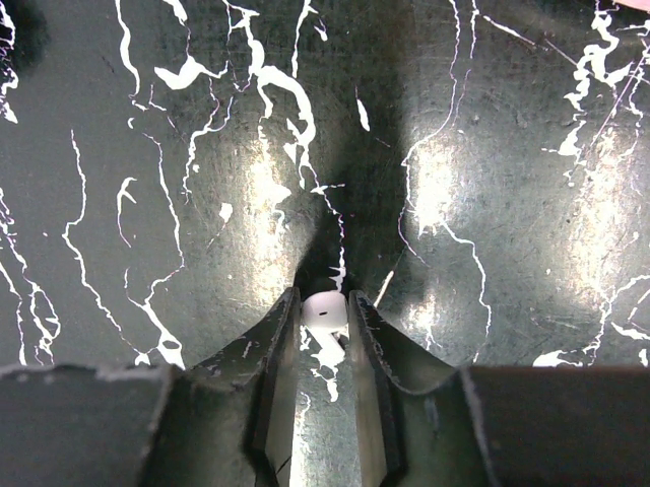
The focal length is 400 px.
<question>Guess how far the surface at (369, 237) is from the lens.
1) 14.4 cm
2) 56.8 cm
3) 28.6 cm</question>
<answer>1</answer>
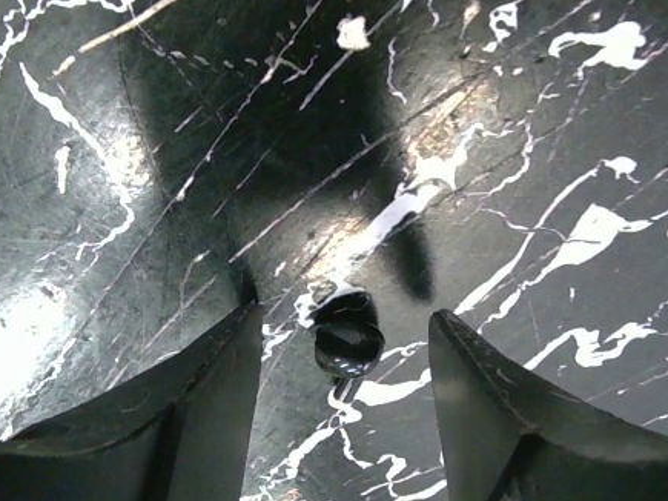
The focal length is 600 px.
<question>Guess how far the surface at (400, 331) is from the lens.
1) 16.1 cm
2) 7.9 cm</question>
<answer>1</answer>
